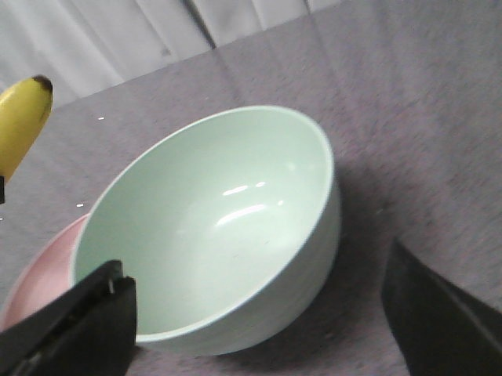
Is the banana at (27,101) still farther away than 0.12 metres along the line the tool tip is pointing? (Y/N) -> Y.
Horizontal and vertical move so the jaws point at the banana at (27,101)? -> To aim the arm at the banana at (27,101), jog it 0.159 metres to the left and 0.026 metres up.
